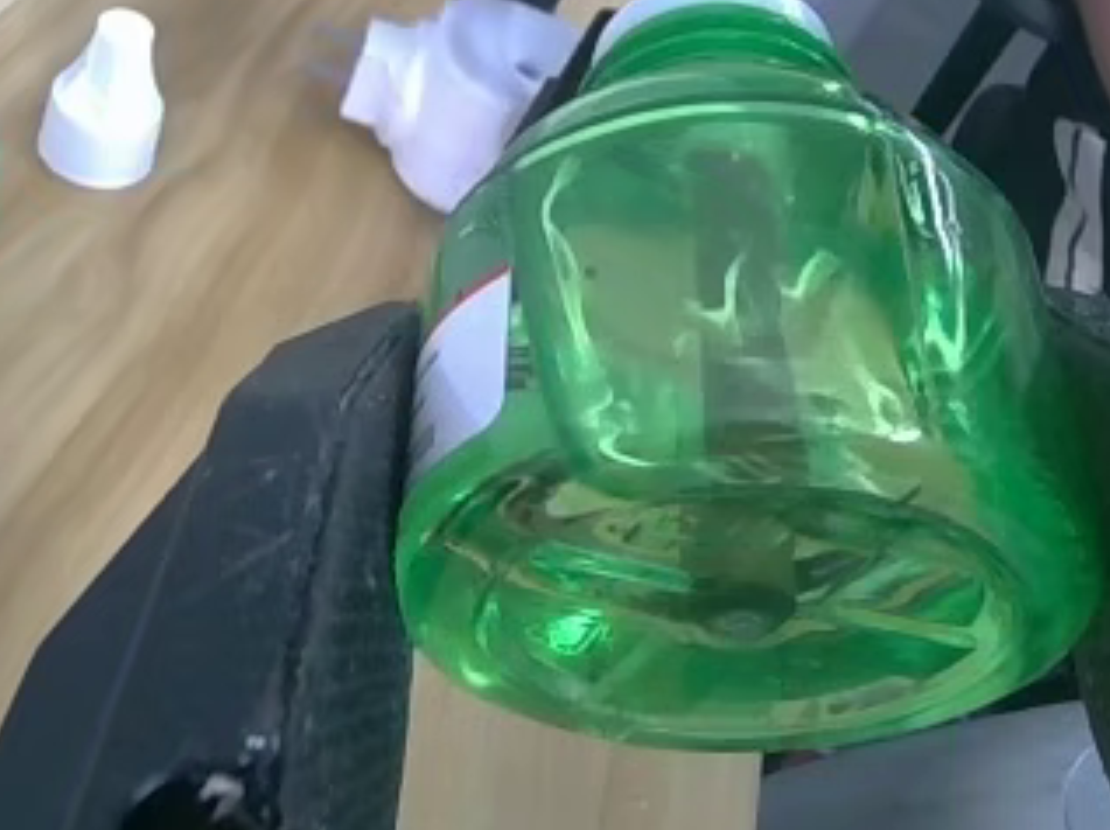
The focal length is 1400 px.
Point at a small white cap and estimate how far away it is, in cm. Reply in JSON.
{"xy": [103, 117], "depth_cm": 32.7}
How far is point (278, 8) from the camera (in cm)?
41.9
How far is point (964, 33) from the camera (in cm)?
97.3
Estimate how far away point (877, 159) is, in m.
0.083
